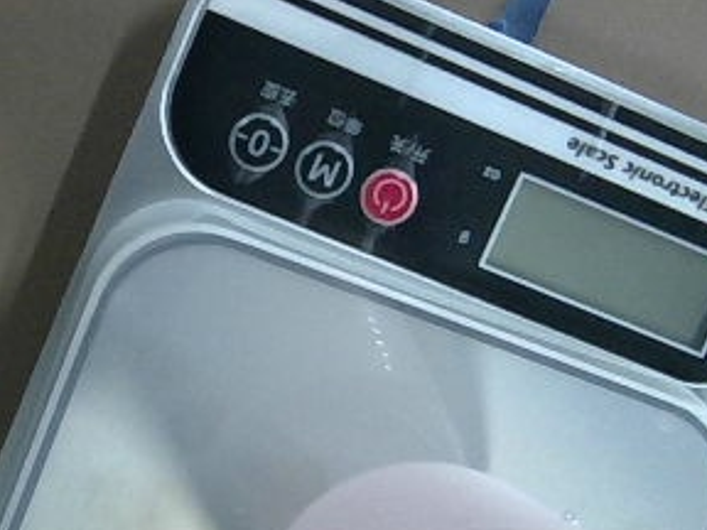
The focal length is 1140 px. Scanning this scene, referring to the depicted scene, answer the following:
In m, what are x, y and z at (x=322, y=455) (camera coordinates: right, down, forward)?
(-0.006, 0.038, 0.233)

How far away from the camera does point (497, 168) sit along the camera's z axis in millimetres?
242

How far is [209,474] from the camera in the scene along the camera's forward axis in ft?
0.753

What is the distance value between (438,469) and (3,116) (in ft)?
0.378

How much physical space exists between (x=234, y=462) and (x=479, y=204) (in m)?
0.073

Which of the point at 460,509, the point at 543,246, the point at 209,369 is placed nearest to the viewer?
the point at 460,509

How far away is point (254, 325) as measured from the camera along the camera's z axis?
225 millimetres

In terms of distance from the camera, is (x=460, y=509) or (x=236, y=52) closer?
(x=460, y=509)

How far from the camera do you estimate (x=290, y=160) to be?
23.3 cm

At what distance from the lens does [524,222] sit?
9.66 inches

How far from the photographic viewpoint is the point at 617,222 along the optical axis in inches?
9.81

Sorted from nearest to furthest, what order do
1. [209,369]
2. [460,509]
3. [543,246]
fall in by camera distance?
[460,509] < [209,369] < [543,246]

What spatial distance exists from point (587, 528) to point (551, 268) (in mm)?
53

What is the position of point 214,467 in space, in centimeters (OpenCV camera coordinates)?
(-2.8, 4.1, 22.9)

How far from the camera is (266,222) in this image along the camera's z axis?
9.22 inches

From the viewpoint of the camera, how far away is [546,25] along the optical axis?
25.6 cm

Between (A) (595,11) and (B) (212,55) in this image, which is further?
(A) (595,11)

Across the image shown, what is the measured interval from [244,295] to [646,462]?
9.0 cm

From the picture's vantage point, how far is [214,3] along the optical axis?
8.82 inches

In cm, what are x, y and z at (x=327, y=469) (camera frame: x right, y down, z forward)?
(-0.5, 4.1, 23.4)

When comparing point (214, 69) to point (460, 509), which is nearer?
point (460, 509)

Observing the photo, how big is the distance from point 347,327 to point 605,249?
0.195 ft

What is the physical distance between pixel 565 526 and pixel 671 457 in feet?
0.090
